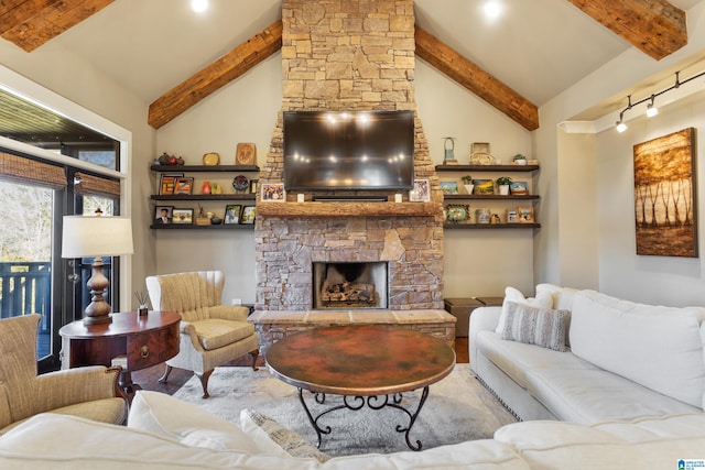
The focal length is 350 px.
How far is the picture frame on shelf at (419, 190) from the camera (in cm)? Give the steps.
Edges: (419, 178), (419, 202)
Physical span ≈ 28.4 cm
Span in the image = 202 - 178 = 24 px
Depth = focal length * physical span / span in the image = 350 * 28.4 / 24 = 414.2 cm
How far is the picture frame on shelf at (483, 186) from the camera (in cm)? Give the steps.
Edges: (473, 187), (494, 187)
Physical span ≈ 28.5 cm
Span in the image = 494 - 473 = 21 px
Depth = focal length * physical span / span in the image = 350 * 28.5 / 21 = 475.0 cm
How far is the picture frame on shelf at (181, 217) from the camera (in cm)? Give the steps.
Edges: (171, 216), (193, 216)
Physical span ≈ 30.0 cm
Span in the image = 193 - 171 = 22 px
Depth = focal length * physical span / span in the image = 350 * 30.0 / 22 = 477.3 cm
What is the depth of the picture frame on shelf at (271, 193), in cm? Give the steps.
Edges: (260, 192), (286, 192)
Physical span ≈ 31.2 cm
Span in the image = 286 - 260 = 26 px
Depth = focal length * physical span / span in the image = 350 * 31.2 / 26 = 420.0 cm
